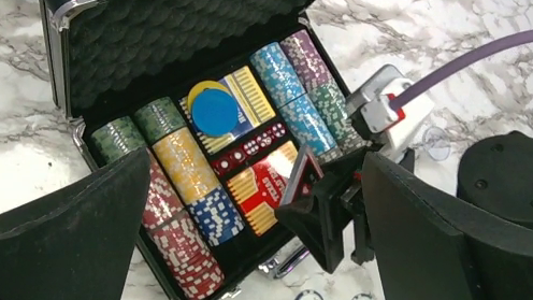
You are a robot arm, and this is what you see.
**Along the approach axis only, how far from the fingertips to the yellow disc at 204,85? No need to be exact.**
0.22 m

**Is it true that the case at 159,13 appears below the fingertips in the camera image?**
no

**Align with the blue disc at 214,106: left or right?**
left

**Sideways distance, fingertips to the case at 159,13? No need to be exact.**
0.07 m to the left

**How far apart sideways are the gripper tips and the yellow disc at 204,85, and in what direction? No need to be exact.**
0.07 m to the left

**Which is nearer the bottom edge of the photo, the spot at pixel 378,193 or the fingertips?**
the spot at pixel 378,193

